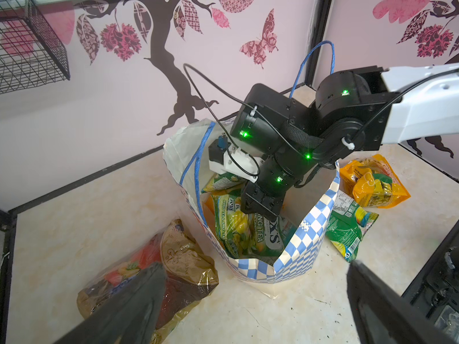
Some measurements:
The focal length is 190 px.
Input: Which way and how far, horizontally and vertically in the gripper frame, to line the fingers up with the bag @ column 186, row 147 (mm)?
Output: 122 mm left and 46 mm down
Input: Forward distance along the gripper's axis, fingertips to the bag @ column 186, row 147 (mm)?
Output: roughly 269 mm
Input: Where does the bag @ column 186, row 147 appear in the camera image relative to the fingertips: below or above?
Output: above
